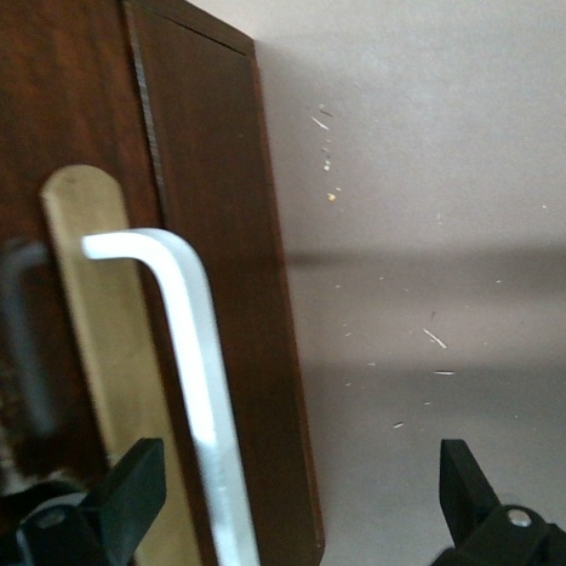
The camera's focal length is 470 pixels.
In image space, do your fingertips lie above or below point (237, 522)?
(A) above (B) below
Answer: (A)
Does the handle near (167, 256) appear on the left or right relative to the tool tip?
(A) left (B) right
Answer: (A)
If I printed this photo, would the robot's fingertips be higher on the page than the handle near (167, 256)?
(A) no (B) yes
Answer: (A)
